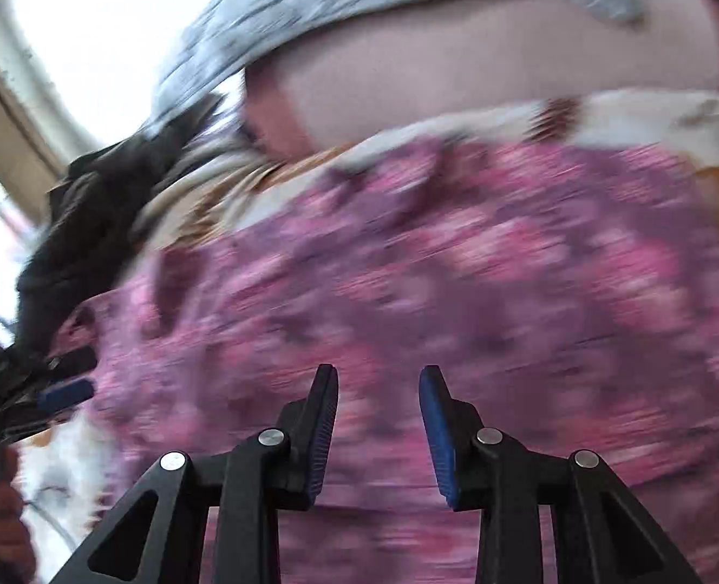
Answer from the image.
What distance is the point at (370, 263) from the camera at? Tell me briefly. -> Along the camera's viewing axis, the point at (370, 263) is 21.6 cm out.
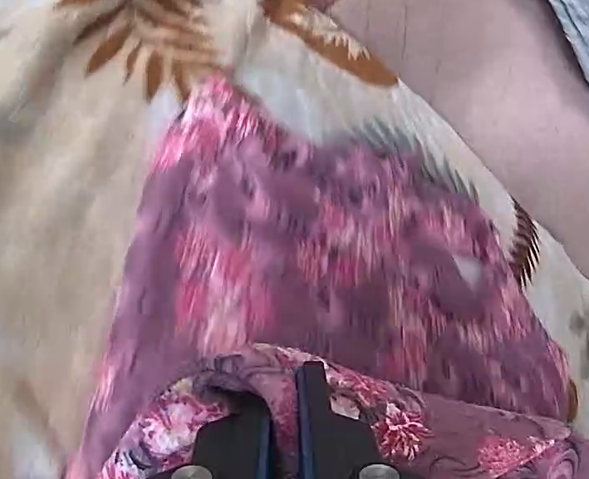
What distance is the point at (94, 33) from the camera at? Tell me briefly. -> Along the camera's viewing axis, the point at (94, 33) is 21.3 cm out.
